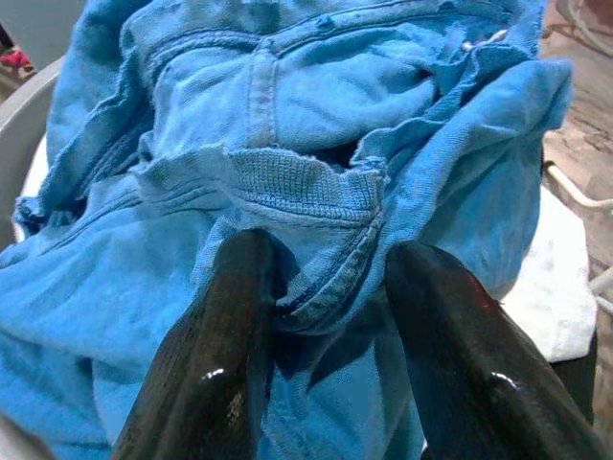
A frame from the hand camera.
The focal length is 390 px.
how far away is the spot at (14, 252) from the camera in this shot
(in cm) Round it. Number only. 16
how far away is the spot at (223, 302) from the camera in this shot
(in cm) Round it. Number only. 7
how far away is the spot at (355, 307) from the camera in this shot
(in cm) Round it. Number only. 9
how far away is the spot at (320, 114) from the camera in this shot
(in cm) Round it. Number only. 11
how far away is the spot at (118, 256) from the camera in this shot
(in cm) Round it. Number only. 13
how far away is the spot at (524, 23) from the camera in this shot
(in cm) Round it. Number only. 14
